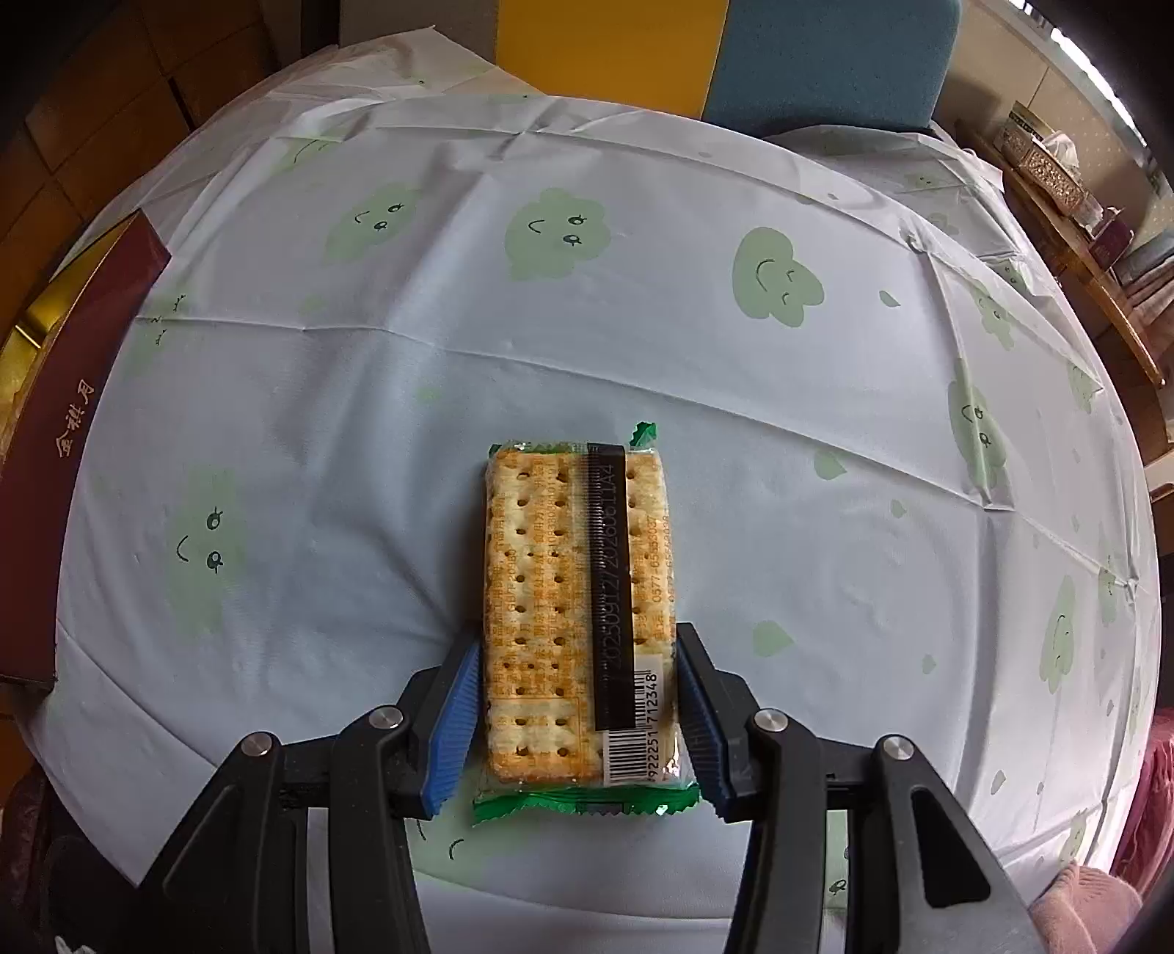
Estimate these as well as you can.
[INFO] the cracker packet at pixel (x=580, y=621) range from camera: 10.4 cm.
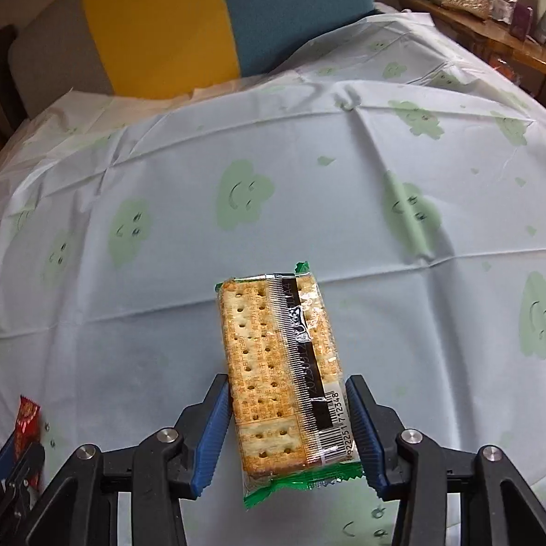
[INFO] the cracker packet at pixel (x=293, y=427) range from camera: 9.8 cm.
